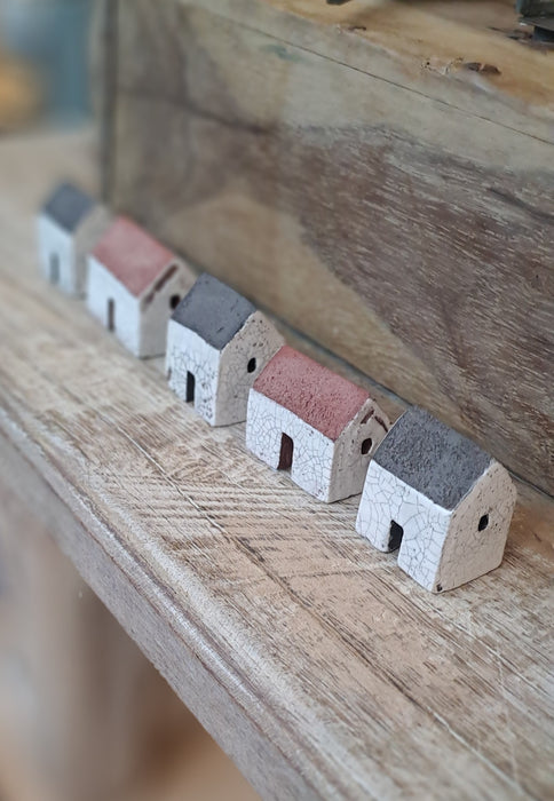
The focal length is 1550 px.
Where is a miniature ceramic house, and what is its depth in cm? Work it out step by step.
Position in the image: (436, 504)
Endpoints: (397, 421), (471, 579)
Apparent size = √((471 − 397)² + (579 − 421)²) = 174 px
Real size ≈ 4.1 cm
Depth = focal length × real size ÷ apparent size = 1550 × 4.1 ÷ 174 = 36.5 cm
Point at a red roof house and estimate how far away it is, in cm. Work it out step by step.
Position in the image: (314, 425)
Endpoints: (263, 370), (363, 482)
Apparent size = √((363 − 263)² + (482 − 370)²) = 150 px
Real size ≈ 3.8 cm
Depth = focal length × real size ÷ apparent size = 1550 × 3.8 ÷ 150 = 39.3 cm
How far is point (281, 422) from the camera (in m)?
0.40
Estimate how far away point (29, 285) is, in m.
0.49
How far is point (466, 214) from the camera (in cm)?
38.9
